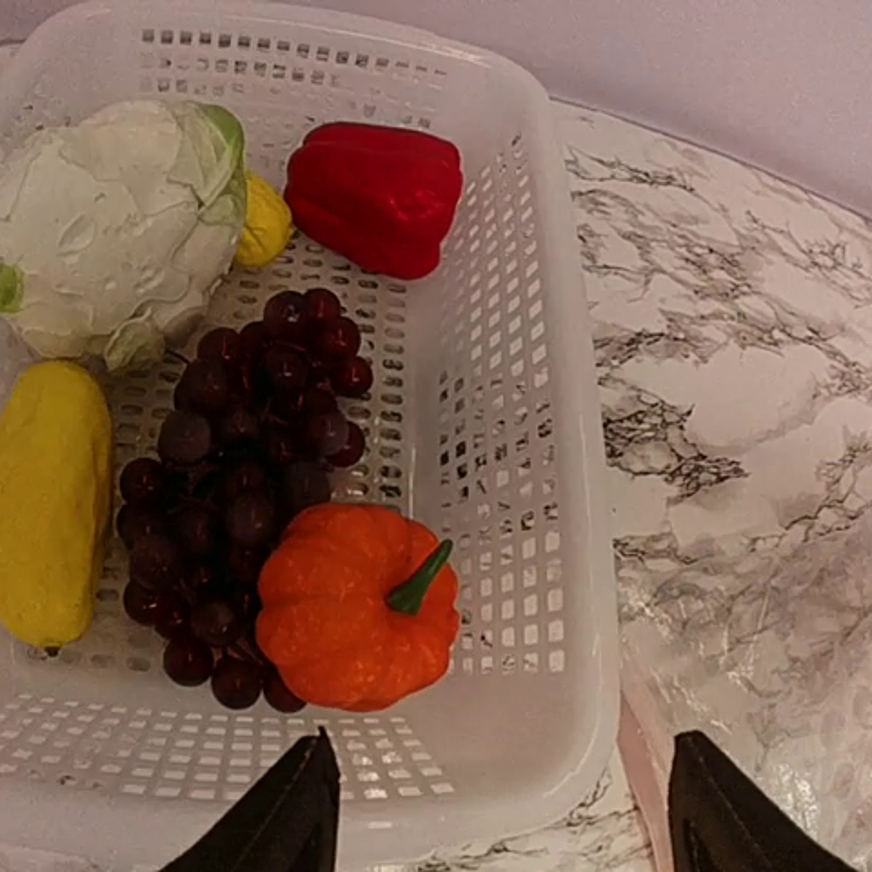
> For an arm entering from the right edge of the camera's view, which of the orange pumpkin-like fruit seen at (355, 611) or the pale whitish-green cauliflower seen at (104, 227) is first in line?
the orange pumpkin-like fruit
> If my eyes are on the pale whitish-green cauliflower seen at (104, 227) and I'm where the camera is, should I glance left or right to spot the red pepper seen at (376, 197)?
right
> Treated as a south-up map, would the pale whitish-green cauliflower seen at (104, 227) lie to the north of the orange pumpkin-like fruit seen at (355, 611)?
no
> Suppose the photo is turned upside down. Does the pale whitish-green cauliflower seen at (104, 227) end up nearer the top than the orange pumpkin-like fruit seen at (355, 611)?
no
